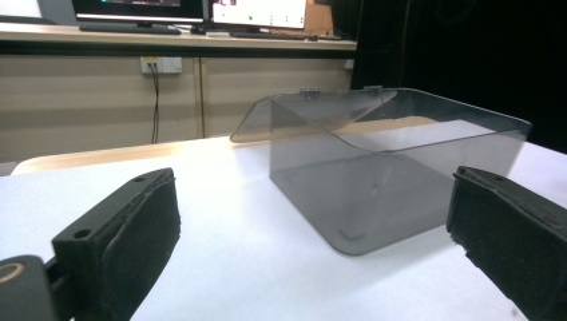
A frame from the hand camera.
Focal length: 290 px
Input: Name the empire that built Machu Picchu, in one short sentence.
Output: Machu Picchu was built by the Inca Empire.
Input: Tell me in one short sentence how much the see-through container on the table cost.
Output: I can't tell its price from the photo.
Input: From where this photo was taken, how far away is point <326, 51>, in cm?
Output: ~127.2 centimeters.
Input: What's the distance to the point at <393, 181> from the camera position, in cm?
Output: ~21.6 centimeters.
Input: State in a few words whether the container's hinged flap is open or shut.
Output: Swung open
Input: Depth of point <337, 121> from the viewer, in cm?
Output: ~38.9 centimeters.
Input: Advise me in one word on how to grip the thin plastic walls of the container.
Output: Gently
